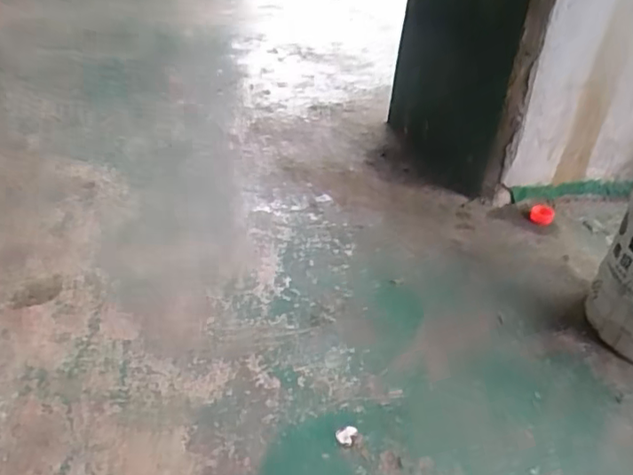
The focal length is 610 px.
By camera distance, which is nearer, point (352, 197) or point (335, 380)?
point (335, 380)

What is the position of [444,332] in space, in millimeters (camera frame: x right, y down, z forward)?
(217, 162, 1028)

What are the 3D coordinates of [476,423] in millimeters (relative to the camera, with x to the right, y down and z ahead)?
(229, 267, 865)

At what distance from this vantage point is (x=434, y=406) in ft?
2.916

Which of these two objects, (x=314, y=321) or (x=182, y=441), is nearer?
(x=182, y=441)

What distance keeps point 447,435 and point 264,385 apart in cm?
27.4

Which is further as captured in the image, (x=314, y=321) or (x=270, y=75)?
(x=270, y=75)

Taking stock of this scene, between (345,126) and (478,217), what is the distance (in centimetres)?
47.5

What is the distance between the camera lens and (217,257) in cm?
116.7

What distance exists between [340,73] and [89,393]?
4.977ft

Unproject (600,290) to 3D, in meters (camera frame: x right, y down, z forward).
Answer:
(0.489, 0.092, 1.047)

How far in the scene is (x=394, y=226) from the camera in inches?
51.41

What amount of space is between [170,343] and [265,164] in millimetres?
694

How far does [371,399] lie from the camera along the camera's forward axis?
2.928 feet

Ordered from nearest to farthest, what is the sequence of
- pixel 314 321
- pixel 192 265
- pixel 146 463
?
pixel 146 463 → pixel 314 321 → pixel 192 265

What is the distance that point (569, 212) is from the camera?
4.530ft

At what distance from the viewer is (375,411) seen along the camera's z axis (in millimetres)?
871

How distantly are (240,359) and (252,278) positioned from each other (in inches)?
8.27

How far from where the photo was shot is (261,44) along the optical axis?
2.359 meters

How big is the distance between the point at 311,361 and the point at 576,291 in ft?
1.783

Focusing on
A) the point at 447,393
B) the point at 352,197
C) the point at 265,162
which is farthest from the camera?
the point at 265,162

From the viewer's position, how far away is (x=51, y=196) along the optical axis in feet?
4.407

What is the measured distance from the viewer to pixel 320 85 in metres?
2.030
